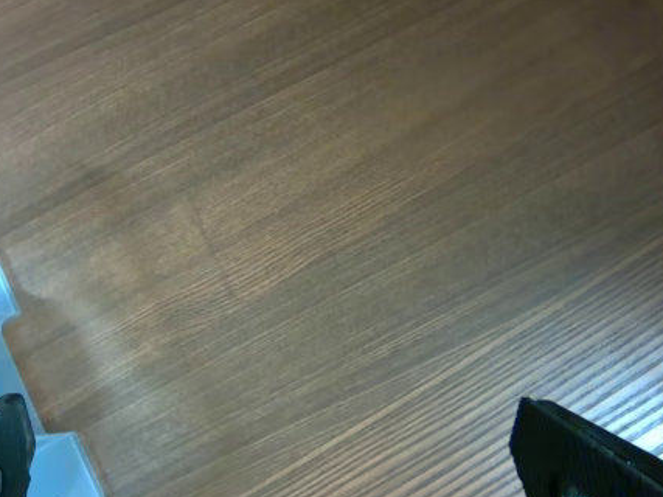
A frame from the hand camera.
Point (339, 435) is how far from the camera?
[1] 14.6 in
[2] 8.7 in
[1] 14.6 in
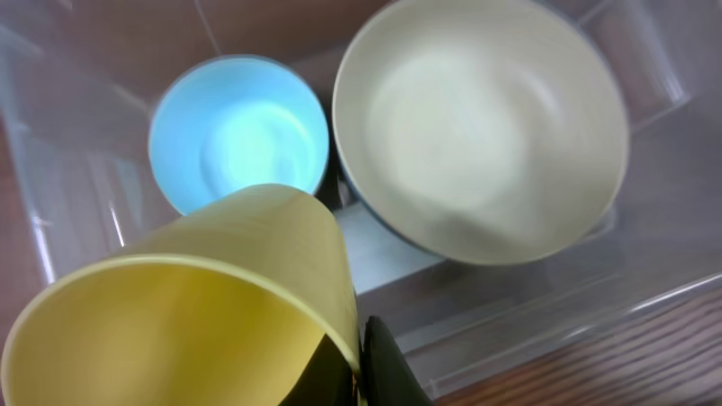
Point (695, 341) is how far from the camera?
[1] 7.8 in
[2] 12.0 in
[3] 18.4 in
[2] 12.0 in
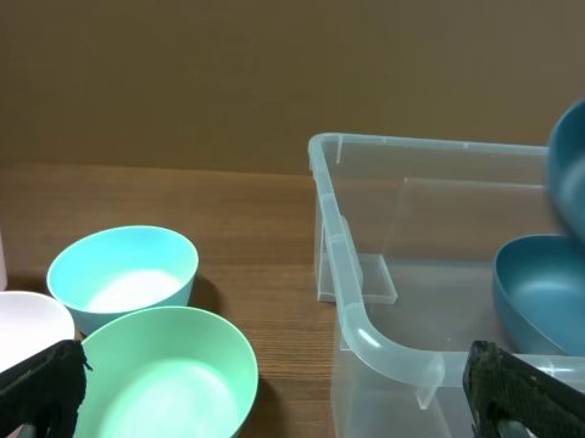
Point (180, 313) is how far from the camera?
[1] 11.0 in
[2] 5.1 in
[1] 11.0 in
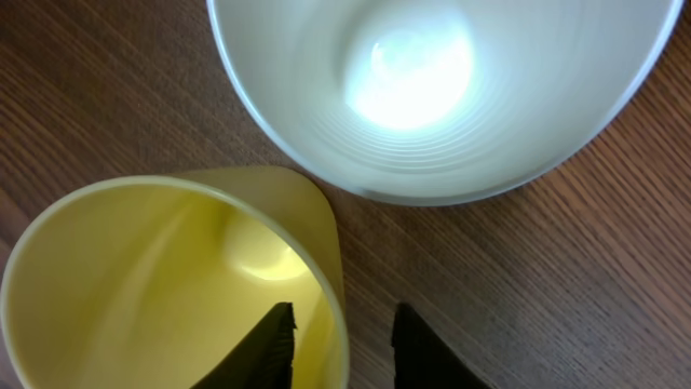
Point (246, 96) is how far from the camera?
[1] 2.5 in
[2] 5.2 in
[1] 2.5 in
